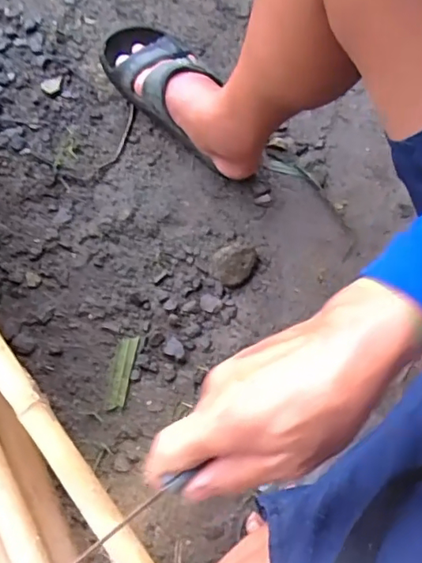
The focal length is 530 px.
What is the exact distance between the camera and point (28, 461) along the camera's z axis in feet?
1.855

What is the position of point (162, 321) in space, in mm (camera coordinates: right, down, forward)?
(-67, 55, 747)

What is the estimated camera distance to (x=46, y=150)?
77.5 cm

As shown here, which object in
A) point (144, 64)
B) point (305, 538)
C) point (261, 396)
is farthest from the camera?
point (144, 64)

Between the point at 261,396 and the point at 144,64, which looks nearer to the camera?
the point at 261,396

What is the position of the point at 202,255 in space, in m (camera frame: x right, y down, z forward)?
(-0.011, -0.038, 0.760)

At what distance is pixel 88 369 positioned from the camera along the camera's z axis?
738 millimetres

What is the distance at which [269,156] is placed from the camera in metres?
0.781

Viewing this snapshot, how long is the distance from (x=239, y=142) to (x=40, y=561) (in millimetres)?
488

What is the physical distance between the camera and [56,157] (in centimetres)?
77.2

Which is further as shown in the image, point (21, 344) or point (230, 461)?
point (21, 344)

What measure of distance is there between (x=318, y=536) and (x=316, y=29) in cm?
38.2

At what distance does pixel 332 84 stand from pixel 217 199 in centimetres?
30.3

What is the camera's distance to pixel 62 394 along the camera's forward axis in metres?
0.734

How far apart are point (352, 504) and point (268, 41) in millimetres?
390

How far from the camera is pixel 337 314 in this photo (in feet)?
1.006

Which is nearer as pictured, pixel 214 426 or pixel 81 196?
pixel 214 426

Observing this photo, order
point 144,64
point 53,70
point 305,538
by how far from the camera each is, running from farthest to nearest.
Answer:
point 53,70, point 144,64, point 305,538

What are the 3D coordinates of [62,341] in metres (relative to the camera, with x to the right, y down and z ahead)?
(-0.203, 0.081, 0.743)

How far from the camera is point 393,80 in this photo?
381 mm

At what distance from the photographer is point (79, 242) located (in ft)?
2.506

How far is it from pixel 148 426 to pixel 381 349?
19.51 inches

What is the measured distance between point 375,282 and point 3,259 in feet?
1.945
